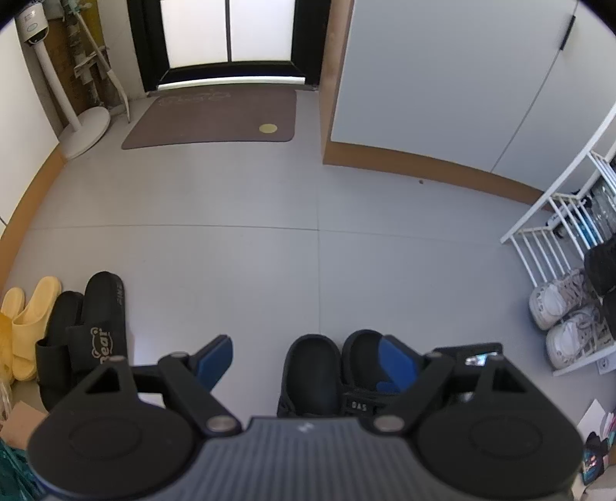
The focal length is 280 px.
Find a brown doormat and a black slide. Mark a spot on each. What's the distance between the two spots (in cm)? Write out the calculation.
Brown doormat: at (215, 113), depth ≈ 81.9 cm
Black slide: at (311, 392), depth ≈ 42.3 cm
Gap in the image plane ≈ 79.4 cm
Depth gap = 81.9 - 42.3 = 39.6 cm
Distance = √(gap in the image plane² + depth gap²) = √(79.4² + 39.6²) = 88.7 cm
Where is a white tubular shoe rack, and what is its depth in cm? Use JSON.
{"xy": [548, 263], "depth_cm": 62.4}
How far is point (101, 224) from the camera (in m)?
0.580
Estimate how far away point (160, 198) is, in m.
0.628
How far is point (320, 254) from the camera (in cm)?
58.3
